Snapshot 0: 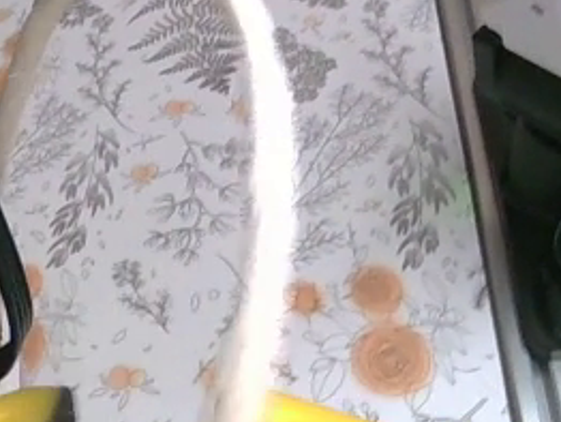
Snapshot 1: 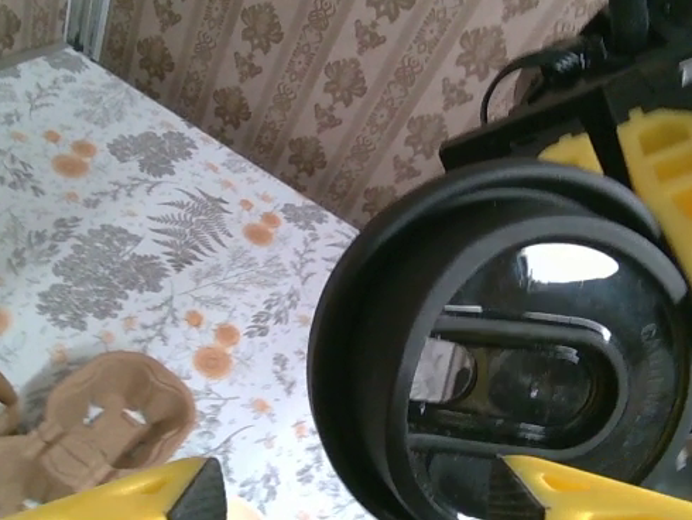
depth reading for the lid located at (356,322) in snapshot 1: 11.1 centimeters
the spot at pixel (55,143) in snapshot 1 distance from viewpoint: 67.6 centimeters
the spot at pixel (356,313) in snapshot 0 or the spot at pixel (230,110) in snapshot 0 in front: the spot at pixel (356,313) in snapshot 0
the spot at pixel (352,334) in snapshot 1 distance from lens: 11.1 centimeters
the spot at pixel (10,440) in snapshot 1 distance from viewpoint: 38.8 centimeters
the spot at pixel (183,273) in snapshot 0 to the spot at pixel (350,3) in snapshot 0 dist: 25.1 centimeters
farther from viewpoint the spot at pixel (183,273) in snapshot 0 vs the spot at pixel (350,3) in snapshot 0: the spot at pixel (350,3) in snapshot 0
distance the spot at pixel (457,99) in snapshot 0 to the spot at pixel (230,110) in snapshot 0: 14.4 centimeters
